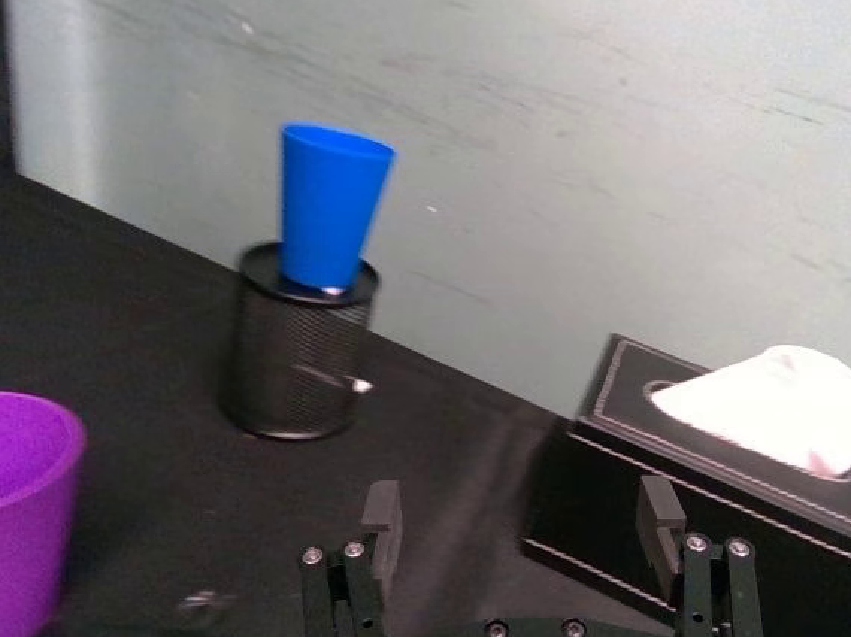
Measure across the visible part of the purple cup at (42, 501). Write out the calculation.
Physical size ~ 8.8 cm
Edges: (42, 399), (42, 625)
Size in the image = 625 - 399 = 226 px
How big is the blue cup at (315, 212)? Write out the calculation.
Physical size ~ 9.4 cm
Edges: (294, 280), (341, 131)
Size in the image = sqrt((341 - 294)**2 + (280 - 131)**2) = 156 px
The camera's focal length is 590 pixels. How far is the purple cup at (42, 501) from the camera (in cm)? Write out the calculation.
Depth = focal length * physical size / size in the image = 590 * 8.8 / 226 = 23.0 cm
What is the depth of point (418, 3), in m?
0.68
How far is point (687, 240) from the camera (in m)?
0.64
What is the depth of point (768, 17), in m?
0.55
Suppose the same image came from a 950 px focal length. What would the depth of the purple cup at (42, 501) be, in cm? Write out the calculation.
Depth = focal length * physical size / size in the image = 950 * 8.8 / 226 = 37.0 cm
